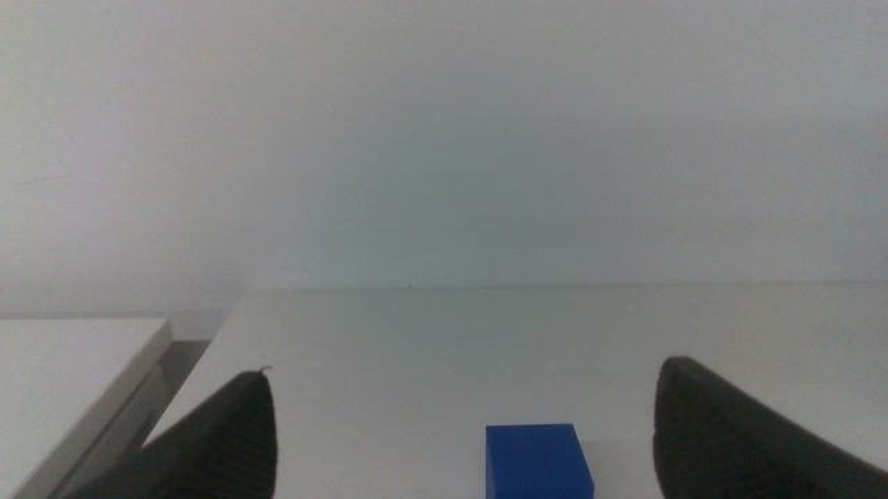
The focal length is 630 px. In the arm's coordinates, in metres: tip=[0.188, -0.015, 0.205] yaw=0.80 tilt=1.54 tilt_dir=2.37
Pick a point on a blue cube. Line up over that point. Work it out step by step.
Blue cube: pixel (539, 462)
Where the gripper would land: below the image
Gap right in the image ≈ 0.050 m
Gap up in the image ≈ 0.168 m
Image right, in the arm's axes = (cos(yaw), sin(yaw)) = (cos(0.80), sin(0.80)) = (0.697, 0.717)
Image up, in the arm's axes = (-sin(yaw), cos(yaw)) = (-0.717, 0.697)
Move = gap right * image right + gap up * image up = 0.050 * (0.697, 0.717) + 0.168 * (-0.717, 0.697) = (-0.086, 0.153) m
Target = tip + move = (0.188, -0.015) + (-0.086, 0.153) = (0.102, 0.138) m
Length of the move = sqrt((-0.086)^2 + 0.153^2) = 0.176 m
Lined up before the move (within 0.02 m)? 0.176 >= 0.02, so no
